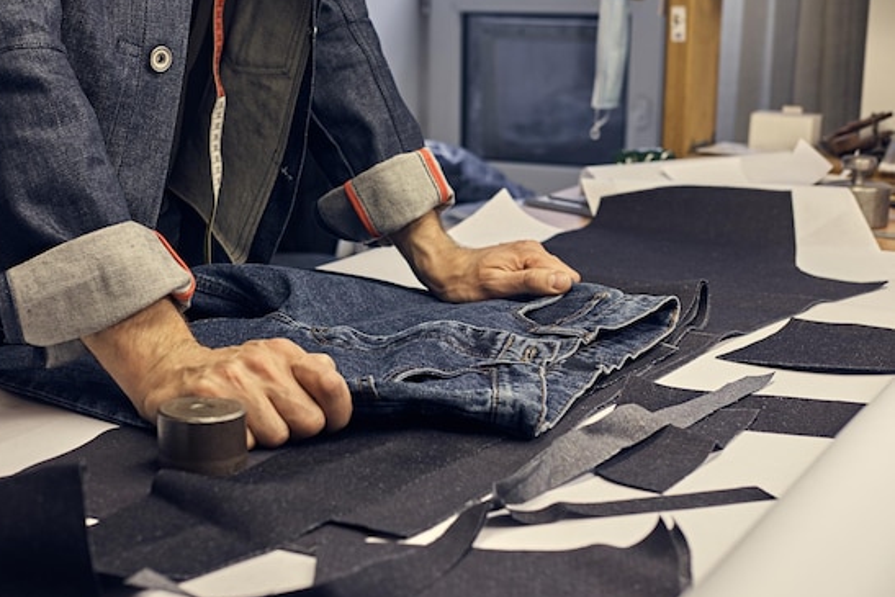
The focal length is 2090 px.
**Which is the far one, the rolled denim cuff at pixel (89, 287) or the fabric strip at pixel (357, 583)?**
rolled denim cuff

